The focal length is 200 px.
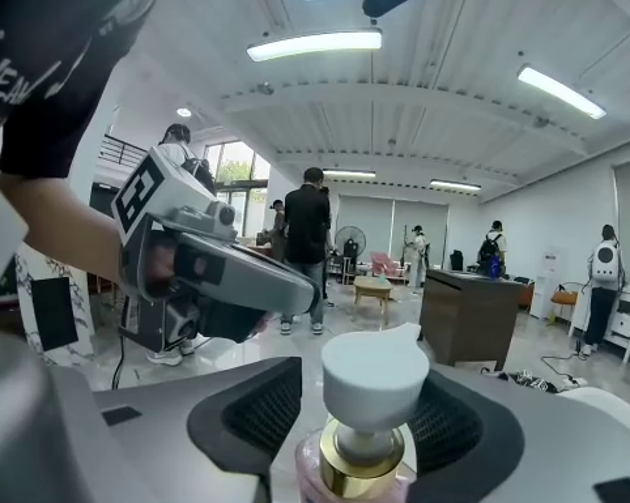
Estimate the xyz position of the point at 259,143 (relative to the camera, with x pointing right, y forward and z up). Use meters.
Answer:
(-1.171, 3.794, 2.189)

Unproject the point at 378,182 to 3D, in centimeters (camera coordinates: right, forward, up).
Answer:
(169.9, 512.5, 194.8)

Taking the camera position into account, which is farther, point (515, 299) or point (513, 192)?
point (513, 192)

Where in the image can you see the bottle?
[357, 486]

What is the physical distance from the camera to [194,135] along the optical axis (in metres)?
7.636

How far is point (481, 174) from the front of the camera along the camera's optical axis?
3.239m

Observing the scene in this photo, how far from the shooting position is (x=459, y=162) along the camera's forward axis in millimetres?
3308

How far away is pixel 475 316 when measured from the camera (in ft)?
3.089

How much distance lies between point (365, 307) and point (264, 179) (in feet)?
19.193

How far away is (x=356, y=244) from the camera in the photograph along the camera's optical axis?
16.955ft

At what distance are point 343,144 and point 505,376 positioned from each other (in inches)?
170.16

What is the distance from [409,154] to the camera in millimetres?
3626

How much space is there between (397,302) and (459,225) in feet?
10.471

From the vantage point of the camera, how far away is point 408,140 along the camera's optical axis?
3.113 metres

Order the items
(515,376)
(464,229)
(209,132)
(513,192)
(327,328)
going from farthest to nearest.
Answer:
1. (209,132)
2. (464,229)
3. (513,192)
4. (327,328)
5. (515,376)

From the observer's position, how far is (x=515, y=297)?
0.861m

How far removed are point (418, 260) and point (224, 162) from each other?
26.513 ft

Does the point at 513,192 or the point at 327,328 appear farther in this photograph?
the point at 513,192
